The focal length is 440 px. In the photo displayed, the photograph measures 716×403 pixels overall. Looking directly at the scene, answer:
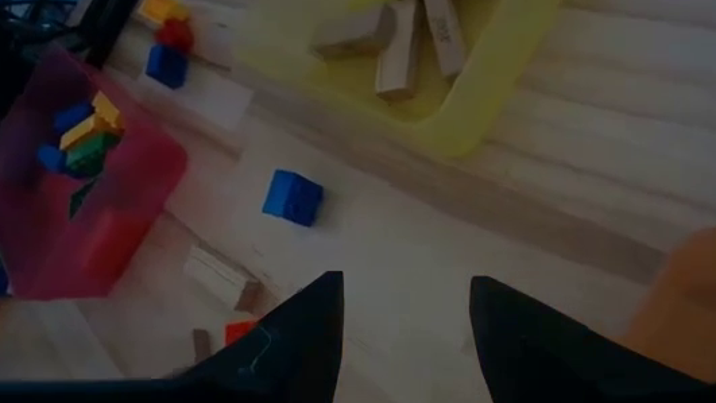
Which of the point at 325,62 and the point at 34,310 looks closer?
the point at 325,62

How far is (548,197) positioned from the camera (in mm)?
238

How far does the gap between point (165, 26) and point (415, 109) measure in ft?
1.058

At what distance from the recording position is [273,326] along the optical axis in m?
0.074

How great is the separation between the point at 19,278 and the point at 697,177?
1.661 feet

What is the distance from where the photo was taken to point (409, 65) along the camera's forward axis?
0.296 m

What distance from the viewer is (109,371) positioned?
391 mm

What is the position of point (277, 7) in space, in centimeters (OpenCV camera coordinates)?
(-6.0, -14.4, 33.0)

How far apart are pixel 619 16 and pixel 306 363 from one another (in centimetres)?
27.1

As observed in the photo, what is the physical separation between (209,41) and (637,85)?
0.394m

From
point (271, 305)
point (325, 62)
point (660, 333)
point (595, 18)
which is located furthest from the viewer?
point (325, 62)

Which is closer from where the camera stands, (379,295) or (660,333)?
(660,333)

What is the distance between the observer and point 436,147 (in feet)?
0.900

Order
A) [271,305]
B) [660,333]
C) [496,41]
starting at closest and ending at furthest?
[660,333] < [496,41] < [271,305]

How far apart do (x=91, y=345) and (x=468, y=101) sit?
0.409m

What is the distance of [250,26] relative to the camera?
1.056ft

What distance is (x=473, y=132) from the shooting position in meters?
0.256

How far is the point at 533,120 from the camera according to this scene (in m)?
0.256

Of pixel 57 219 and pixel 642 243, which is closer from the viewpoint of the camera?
pixel 642 243

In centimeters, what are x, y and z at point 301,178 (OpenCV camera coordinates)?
(-3.8, -1.5, 30.0)

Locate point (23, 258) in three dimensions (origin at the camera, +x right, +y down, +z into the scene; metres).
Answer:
(-0.319, 0.054, 0.422)

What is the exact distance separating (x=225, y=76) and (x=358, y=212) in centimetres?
22.0

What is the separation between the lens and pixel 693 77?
21.8 cm
